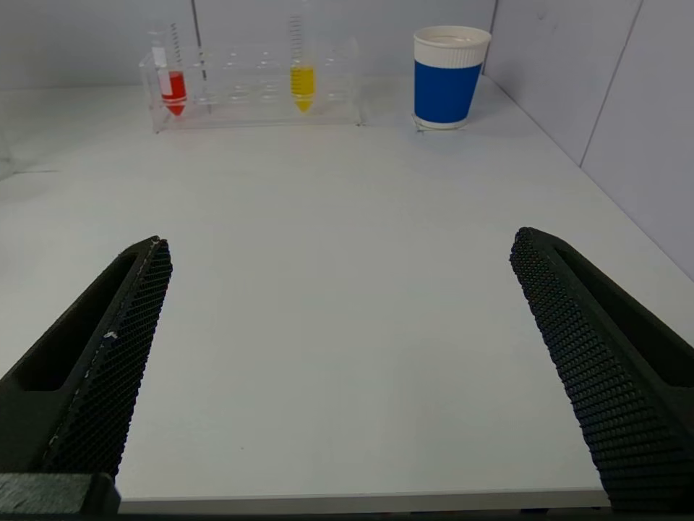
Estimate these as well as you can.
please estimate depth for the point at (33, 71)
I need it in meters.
~0.629 meters
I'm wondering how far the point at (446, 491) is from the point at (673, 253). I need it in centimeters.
~26.0 centimeters
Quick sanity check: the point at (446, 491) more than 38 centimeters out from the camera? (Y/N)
N
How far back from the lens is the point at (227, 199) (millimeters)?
~411 millimeters
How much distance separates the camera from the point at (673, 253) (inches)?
~14.1 inches
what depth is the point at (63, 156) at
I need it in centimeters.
~47.4 centimeters
